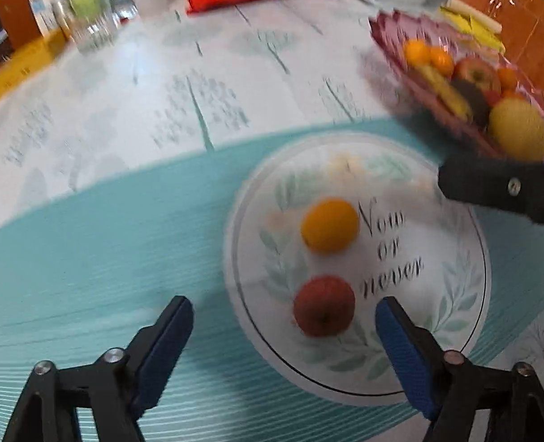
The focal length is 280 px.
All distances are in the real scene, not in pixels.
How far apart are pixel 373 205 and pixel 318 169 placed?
0.05 metres

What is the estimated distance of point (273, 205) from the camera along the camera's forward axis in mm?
189

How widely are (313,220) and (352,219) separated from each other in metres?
0.02

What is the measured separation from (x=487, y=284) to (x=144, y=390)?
0.23 m

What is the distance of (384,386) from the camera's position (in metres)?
0.14

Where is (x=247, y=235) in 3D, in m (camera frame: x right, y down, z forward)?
(-0.016, 0.009, 0.179)

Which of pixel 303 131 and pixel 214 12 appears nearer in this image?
pixel 303 131

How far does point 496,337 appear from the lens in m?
0.14

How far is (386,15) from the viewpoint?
0.738ft

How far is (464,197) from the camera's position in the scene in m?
0.09

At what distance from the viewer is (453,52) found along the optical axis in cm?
26.0

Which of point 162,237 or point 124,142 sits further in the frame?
point 124,142

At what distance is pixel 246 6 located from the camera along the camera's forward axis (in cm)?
36.8

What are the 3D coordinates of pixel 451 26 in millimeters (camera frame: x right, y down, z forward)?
(241, -271, 246)

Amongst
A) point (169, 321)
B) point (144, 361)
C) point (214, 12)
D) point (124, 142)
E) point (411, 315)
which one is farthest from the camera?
point (214, 12)

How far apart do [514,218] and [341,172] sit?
0.609ft

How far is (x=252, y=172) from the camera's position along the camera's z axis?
0.660 feet

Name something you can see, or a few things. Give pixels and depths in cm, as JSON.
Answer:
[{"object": "table", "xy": [112, 112], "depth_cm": 23.7}, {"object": "yellow-orange citrus", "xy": [330, 225], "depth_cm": 15.5}, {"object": "loose red apple", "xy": [324, 306], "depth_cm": 13.0}, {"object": "teal placemat", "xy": [58, 283], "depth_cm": 15.8}]
